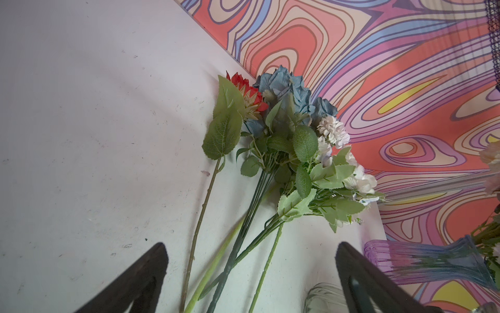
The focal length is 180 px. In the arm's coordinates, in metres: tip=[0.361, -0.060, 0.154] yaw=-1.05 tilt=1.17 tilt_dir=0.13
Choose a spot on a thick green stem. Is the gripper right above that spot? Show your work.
Thick green stem: at (212, 266)
Going straight down, the gripper lands at: (159, 263)
Gap right in the image ≈ 0.061 m
Gap up in the image ≈ -0.003 m
Image right, in the arm's axes = (cos(yaw), sin(yaw)) = (cos(-1.05), sin(-1.05)) = (0.498, -0.867)
Image up, in the arm's axes = (-sin(yaw), cos(yaw)) = (0.867, 0.498)
Move = gap right · image right + gap up · image up = 0.061 · (0.498, -0.867) + (-0.003) · (0.867, 0.498) = (0.028, -0.054) m
Target = tip + move = (0.361, -0.060) + (0.028, -0.054) = (0.389, -0.114) m
Length of the move = √(0.028² + (-0.054)²) = 0.061 m
Lined up (within 0.02 m)? 0.061 ≥ 0.02, so no
